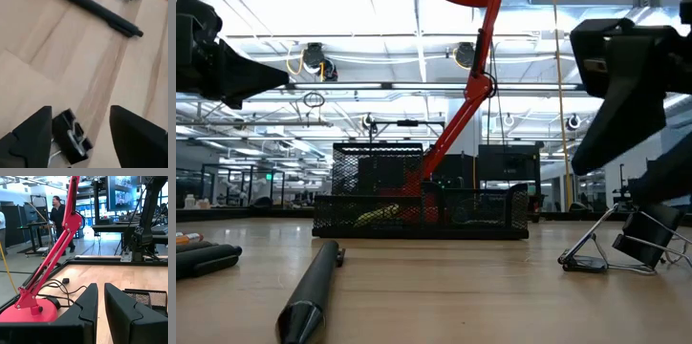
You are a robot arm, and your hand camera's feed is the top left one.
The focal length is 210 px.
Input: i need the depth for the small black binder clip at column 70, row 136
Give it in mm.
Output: Around 140mm
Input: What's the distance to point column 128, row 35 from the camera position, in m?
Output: Around 0.225m
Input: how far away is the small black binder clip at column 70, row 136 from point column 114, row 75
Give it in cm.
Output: Around 7.9cm
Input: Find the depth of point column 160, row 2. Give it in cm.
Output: Around 29.5cm
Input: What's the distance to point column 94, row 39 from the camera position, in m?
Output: Around 0.197m
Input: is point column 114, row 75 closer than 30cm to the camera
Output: Yes
